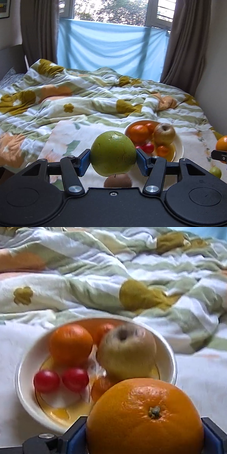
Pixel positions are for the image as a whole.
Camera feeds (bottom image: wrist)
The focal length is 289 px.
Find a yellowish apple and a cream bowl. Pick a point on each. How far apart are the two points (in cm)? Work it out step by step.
Yellowish apple: pixel (126, 350), depth ≈ 31.9 cm
Cream bowl: pixel (30, 387), depth ≈ 33.5 cm
Difference in the image plane ≈ 12.9 cm
Depth difference = 33.5 - 31.9 = 1.6 cm
Total distance = √(difference in the image plane² + depth difference²) = √(12.9² + 1.6²) = 13.0 cm
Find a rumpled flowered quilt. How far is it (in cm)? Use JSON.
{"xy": [100, 271], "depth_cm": 87.7}
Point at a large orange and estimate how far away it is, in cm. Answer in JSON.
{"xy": [144, 436], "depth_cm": 10.7}
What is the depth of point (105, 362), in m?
0.33
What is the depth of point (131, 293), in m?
0.77
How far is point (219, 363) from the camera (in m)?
0.41
